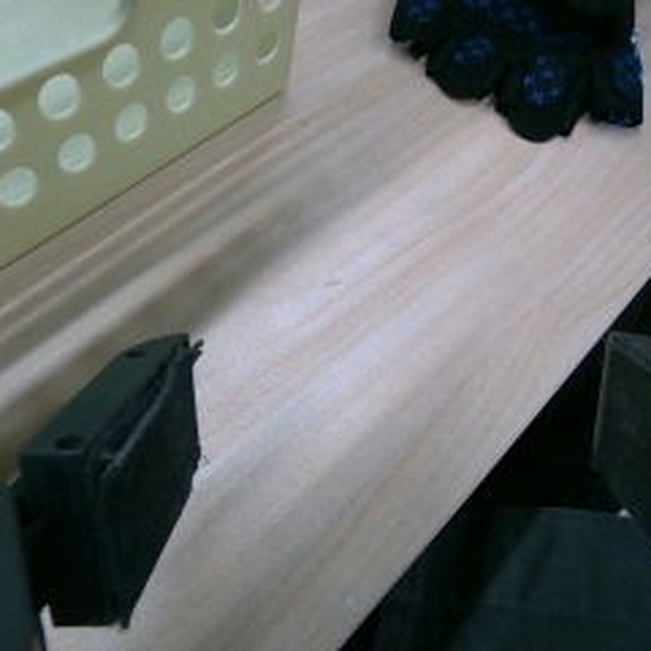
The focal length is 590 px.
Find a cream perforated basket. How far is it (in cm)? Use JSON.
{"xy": [12, 107], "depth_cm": 10.9}
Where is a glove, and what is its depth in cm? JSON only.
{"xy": [541, 52], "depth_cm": 19.8}
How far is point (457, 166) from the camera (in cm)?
18.0
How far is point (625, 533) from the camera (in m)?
0.212
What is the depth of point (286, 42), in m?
0.163
